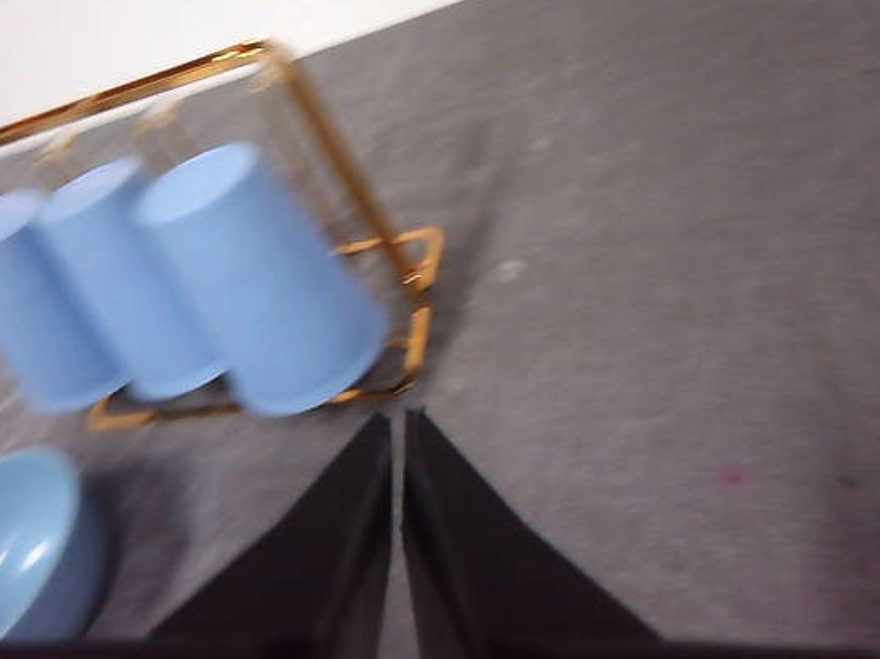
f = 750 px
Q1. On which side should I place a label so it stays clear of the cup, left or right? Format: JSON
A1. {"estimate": "right"}

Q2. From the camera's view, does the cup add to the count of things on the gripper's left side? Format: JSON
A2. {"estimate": "yes"}

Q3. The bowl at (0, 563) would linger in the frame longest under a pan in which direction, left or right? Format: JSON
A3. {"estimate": "left"}

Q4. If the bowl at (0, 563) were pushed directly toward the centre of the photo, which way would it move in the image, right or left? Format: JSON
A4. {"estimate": "right"}

